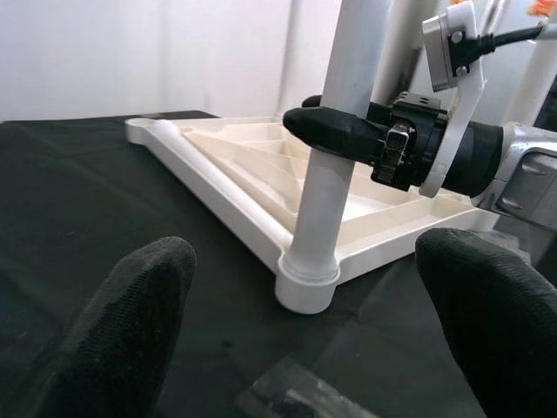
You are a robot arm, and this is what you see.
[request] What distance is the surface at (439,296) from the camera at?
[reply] 9 centimetres
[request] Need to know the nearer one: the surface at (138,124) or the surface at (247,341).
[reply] the surface at (247,341)
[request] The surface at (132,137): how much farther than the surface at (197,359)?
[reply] 33 centimetres
